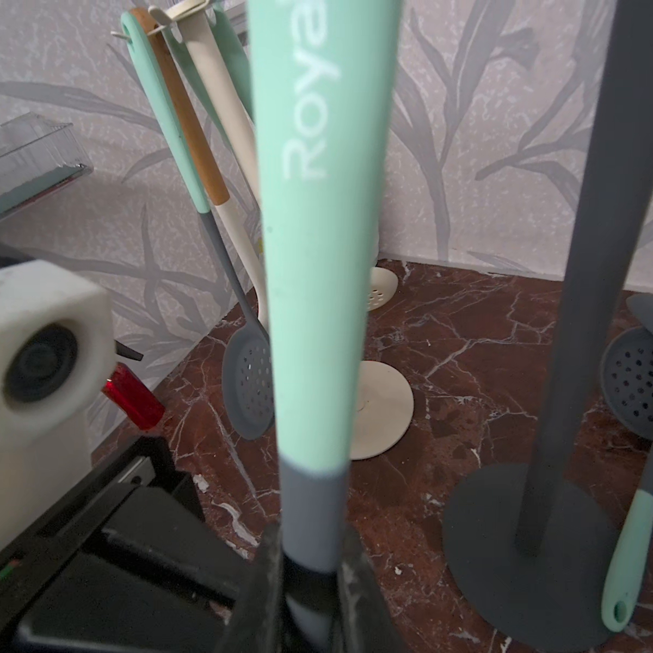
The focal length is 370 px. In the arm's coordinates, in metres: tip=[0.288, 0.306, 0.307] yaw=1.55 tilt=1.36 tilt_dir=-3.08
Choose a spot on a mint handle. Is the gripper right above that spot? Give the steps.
Mint handle: at (316, 283)
Spot straight below the gripper: below the picture
Gap right in the picture ≈ 0.025 m
Gap up in the picture ≈ 0.002 m
Picture right, in the arm's axes = (cos(yaw), sin(yaw)) = (cos(1.55), sin(1.55)) = (0.021, 1.000)
Picture up, in the arm's axes = (-sin(yaw), cos(yaw)) = (-1.000, 0.021)
Move = gap right * picture right + gap up * picture up = 0.025 * (0.021, 1.000) + 0.002 * (-1.000, 0.021) = (-0.001, 0.025) m
New position = tip + move = (0.288, 0.306) + (-0.001, 0.025) = (0.287, 0.331) m
Length of the move = sqrt((-0.001)^2 + 0.025^2) = 0.025 m
Lined up (within 0.02 m)? 0.025 >= 0.02, so no
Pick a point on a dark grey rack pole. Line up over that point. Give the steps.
Dark grey rack pole: at (599, 254)
Spot straight below the gripper: below the picture
Gap right in the picture ≈ 0.108 m
Gap up in the picture ≈ 0.076 m
Picture right, in the arm's axes = (cos(yaw), sin(yaw)) = (cos(1.55), sin(1.55)) = (0.021, 1.000)
Picture up, in the arm's axes = (-sin(yaw), cos(yaw)) = (-1.000, 0.021)
Move = gap right * picture right + gap up * picture up = 0.108 * (0.021, 1.000) + 0.076 * (-1.000, 0.021) = (-0.074, 0.110) m
New position = tip + move = (0.288, 0.306) + (-0.074, 0.110) = (0.214, 0.416) m
Length of the move = sqrt((-0.074)^2 + 0.110^2) = 0.133 m
Lined up already (within 0.02 m)? 0.133 >= 0.02, so no
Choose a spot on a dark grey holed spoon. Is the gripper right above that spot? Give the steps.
Dark grey holed spoon: at (638, 391)
Spot straight below the gripper: below the picture
Gap right in the picture ≈ 0.236 m
Gap up in the picture ≈ 0.194 m
Picture right, in the arm's axes = (cos(yaw), sin(yaw)) = (cos(1.55), sin(1.55)) = (0.021, 1.000)
Picture up, in the arm's axes = (-sin(yaw), cos(yaw)) = (-1.000, 0.021)
Move = gap right * picture right + gap up * picture up = 0.236 * (0.021, 1.000) + 0.194 * (-1.000, 0.021) = (-0.189, 0.240) m
New position = tip + move = (0.288, 0.306) + (-0.189, 0.240) = (0.099, 0.546) m
Length of the move = sqrt((-0.189)^2 + 0.240^2) = 0.305 m
Lined up (within 0.02 m)? 0.305 >= 0.02, so no
